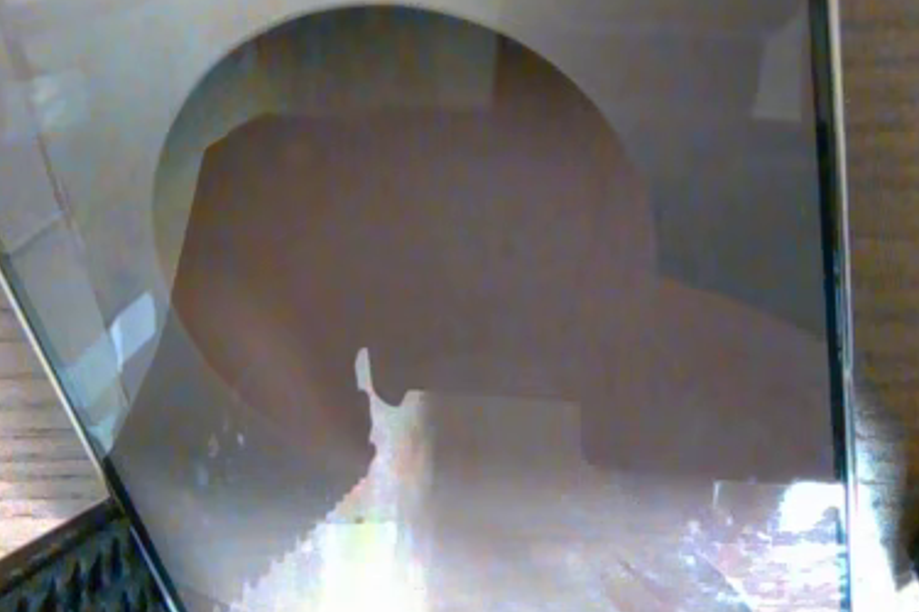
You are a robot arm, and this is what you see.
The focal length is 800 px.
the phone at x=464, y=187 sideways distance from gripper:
Left: 0.009 m
